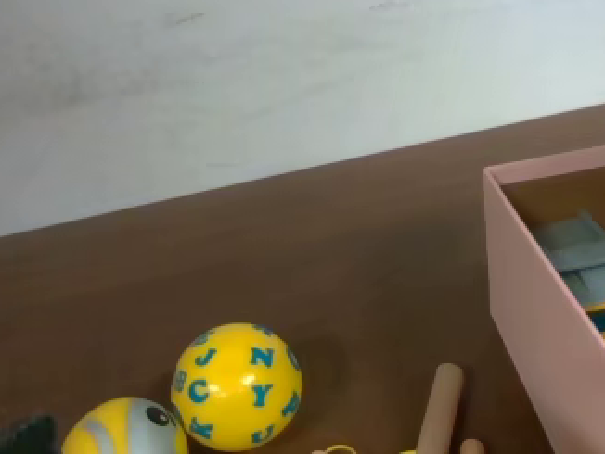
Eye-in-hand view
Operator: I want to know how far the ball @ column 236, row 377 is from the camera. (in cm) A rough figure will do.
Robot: It's 28 centimeters away.
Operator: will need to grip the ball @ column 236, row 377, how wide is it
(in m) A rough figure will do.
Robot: Looks like 0.06 meters.
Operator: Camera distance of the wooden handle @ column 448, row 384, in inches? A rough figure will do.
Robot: Looks like 12 inches.
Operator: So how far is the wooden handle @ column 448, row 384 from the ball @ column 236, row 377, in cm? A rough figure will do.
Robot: They're about 11 centimeters apart.
